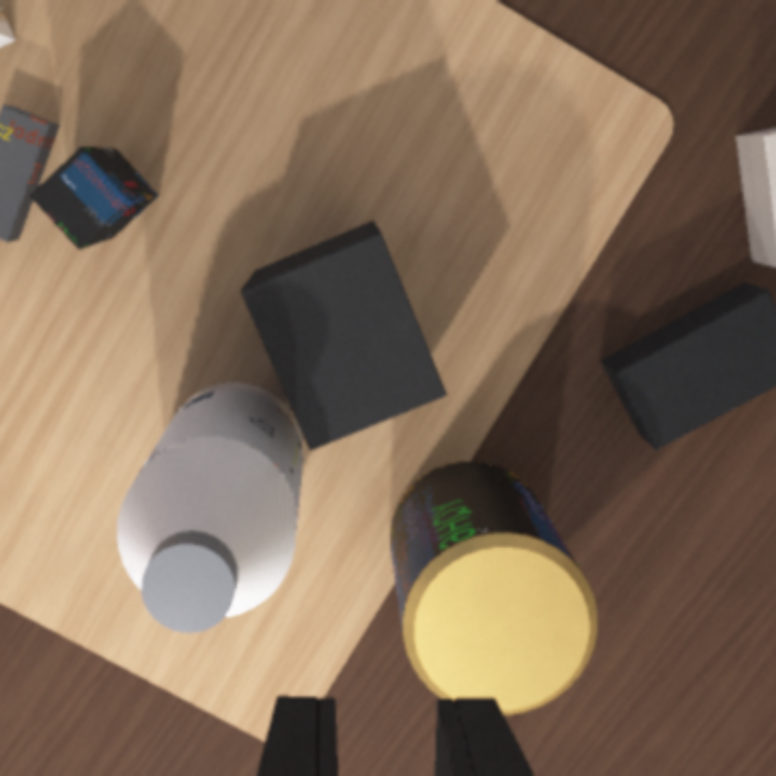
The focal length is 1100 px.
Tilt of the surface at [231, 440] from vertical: 1 degree
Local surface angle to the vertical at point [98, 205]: 90 degrees
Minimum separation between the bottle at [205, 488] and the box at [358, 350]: 1.0cm
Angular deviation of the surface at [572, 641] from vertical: 90 degrees
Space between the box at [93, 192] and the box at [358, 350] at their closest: 5.4cm
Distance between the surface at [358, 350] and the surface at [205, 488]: 8.5cm
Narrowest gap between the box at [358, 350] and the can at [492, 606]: 4.8cm
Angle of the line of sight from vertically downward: 12 degrees
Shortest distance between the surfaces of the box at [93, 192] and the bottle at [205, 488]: 8.0cm
